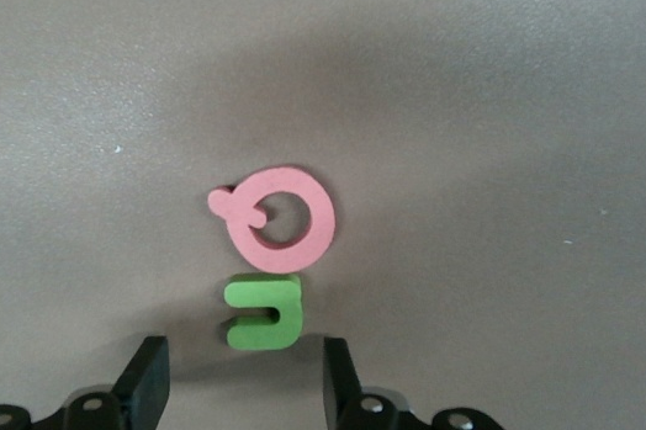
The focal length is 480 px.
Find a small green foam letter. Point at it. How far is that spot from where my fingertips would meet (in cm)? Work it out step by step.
Where the fingertips would meet: pixel (243, 379), depth ≈ 16.4 cm
Small green foam letter: pixel (249, 291), depth ≈ 14.9 cm
Ahead = object depth - fingertip depth = 14.9 - 16.4 = -1.5 cm
Right of the fingertips ≈ 0.3 cm
Down from the fingertips ≈ -3.3 cm
Straight-line distance = √(ahead² + right² + down²) = √((-1.5)² + 0.3² + (-3.3)²) = 3.6 cm
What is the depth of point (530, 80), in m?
0.143
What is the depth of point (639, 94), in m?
0.143
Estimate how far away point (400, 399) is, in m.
0.158
